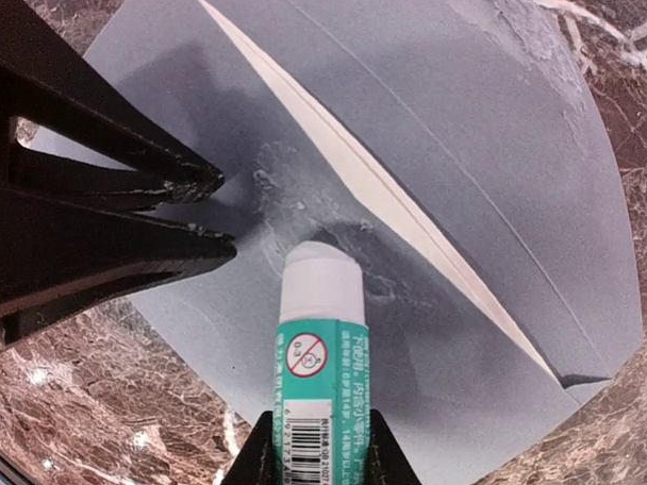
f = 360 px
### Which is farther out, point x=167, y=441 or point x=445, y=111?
point x=167, y=441

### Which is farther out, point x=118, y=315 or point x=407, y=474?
point x=118, y=315

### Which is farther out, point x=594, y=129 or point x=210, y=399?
point x=210, y=399

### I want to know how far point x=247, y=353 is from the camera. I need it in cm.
about 11.2 centimeters

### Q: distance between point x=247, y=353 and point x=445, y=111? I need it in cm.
about 9.5 centimeters

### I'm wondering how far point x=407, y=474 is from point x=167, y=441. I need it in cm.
about 11.4 centimeters

